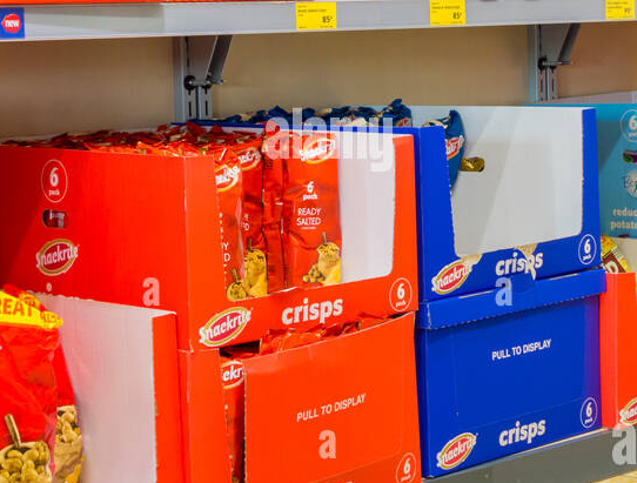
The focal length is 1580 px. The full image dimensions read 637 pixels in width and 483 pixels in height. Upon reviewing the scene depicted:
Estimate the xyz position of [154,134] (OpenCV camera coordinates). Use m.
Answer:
(-0.32, -0.21, 3.07)

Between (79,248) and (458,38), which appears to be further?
(458,38)

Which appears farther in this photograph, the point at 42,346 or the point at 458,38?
the point at 458,38

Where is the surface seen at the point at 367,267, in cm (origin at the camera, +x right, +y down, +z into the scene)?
(9, 5, 301)

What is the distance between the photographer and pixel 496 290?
3.19 m

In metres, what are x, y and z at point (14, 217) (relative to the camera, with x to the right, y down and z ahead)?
(-0.56, -0.04, 2.94)

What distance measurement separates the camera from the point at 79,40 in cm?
330

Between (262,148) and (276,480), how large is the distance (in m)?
0.60

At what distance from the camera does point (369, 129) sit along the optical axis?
3187 millimetres

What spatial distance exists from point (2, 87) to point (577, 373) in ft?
4.43

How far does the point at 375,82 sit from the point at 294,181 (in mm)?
1079

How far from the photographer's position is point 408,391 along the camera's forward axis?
9.84 ft

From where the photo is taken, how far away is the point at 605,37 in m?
4.60

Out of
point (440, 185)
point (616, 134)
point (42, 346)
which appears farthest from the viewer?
point (616, 134)

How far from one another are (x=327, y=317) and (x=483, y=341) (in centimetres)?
45

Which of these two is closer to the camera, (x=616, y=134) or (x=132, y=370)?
(x=132, y=370)

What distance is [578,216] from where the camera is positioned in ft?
11.4

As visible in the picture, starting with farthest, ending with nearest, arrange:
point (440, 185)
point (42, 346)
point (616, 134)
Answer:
point (616, 134) → point (440, 185) → point (42, 346)

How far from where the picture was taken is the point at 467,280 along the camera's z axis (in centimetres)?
313

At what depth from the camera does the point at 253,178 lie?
2.88 metres

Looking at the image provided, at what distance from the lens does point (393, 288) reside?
2985mm

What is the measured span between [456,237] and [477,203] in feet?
0.33

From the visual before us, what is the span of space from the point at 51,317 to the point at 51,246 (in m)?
0.31
